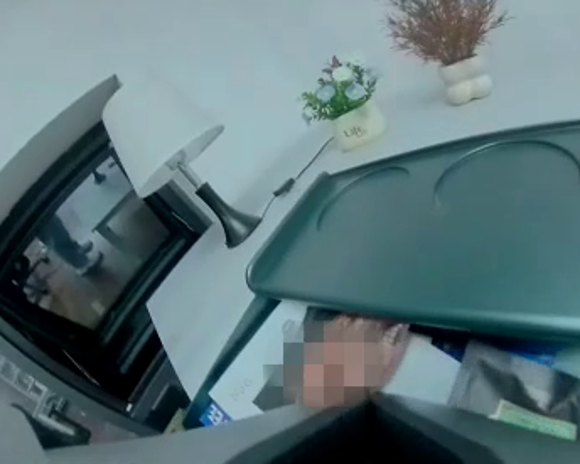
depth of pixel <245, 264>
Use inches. That's 17.7 inches.
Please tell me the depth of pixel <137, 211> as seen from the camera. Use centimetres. 165.6 centimetres or so.
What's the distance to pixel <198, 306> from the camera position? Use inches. Estimated at 18.1 inches.
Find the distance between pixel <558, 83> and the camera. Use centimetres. It's roughly 25.0 centimetres from the lens.
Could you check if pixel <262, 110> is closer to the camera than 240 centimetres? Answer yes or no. yes
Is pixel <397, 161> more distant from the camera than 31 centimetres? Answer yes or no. no
